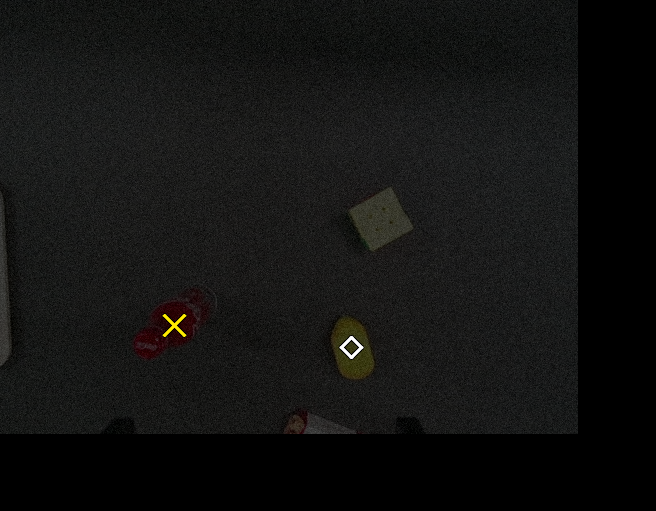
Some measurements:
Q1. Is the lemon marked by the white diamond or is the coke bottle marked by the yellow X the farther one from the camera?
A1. Of the lemon marked by the white diamond and the coke bottle marked by the yellow X, the more distant from the viewpoint is the lemon.

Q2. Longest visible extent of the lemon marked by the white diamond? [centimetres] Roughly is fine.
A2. Tip to tip, the lemon marked by the white diamond measures about 8 centimeters.

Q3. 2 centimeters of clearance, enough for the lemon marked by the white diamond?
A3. No.

